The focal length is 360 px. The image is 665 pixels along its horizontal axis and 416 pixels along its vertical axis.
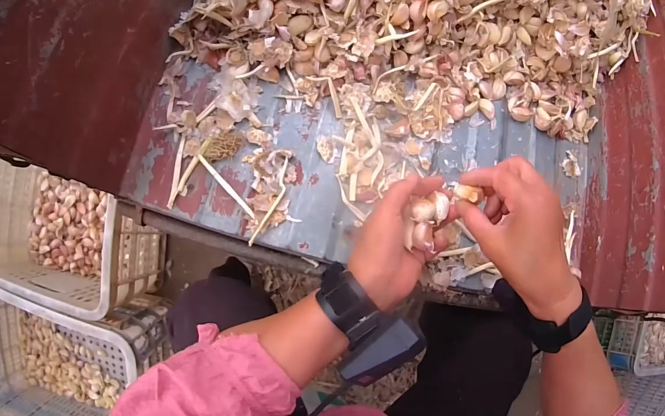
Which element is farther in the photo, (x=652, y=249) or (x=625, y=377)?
(x=625, y=377)

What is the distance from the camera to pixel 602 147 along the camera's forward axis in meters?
0.402

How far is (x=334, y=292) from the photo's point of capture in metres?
0.282

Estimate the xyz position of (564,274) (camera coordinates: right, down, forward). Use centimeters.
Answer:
(17.8, 5.7, 23.5)

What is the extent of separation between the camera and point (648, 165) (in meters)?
0.311

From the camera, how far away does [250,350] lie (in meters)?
0.268

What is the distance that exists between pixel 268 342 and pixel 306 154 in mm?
198

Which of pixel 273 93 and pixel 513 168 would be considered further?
pixel 273 93

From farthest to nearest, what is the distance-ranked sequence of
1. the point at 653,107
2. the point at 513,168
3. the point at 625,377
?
the point at 625,377
the point at 653,107
the point at 513,168

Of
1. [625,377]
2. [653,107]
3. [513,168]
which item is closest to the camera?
[513,168]

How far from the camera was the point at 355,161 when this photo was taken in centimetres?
37.5

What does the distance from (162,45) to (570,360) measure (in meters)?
0.519

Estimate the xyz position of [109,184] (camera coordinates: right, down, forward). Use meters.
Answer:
(-0.236, -0.018, 0.325)

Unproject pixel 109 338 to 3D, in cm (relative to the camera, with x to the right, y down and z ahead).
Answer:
(-34.6, 20.5, 44.6)

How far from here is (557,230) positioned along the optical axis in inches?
9.19

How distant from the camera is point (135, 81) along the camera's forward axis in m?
0.316

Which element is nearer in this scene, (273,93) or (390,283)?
(390,283)

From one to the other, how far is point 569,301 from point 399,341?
0.454 feet

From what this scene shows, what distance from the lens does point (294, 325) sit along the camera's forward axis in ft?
0.900

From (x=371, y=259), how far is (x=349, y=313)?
47 mm

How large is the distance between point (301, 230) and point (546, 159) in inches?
13.39

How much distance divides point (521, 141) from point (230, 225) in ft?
1.240

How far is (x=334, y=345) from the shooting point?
27.8 cm
